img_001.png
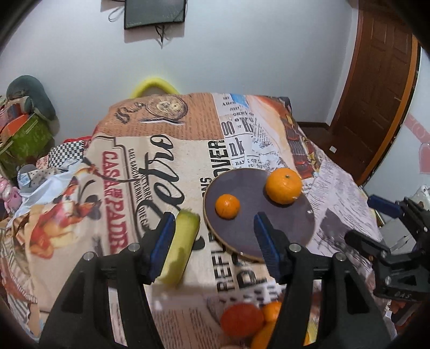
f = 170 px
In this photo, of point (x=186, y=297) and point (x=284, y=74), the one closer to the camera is point (x=186, y=297).
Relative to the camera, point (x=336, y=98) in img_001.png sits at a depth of 152.5 cm.
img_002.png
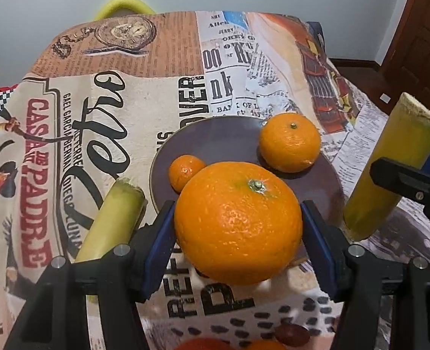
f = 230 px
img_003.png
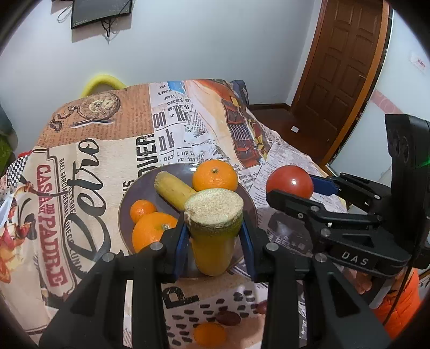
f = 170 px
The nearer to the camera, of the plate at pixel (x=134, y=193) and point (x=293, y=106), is the plate at pixel (x=134, y=193).
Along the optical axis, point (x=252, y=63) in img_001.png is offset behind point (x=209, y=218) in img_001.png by 86.9 cm.
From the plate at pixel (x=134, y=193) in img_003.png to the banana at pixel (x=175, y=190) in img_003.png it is 6.6 cm.
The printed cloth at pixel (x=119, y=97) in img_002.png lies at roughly 29.6 cm from the camera.
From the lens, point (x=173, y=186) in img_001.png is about 29.8 cm away.
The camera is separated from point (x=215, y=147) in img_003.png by 33.1 cm.
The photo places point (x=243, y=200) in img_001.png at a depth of 27.8 cm.
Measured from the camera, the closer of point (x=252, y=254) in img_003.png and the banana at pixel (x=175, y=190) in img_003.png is point (x=252, y=254) in img_003.png.
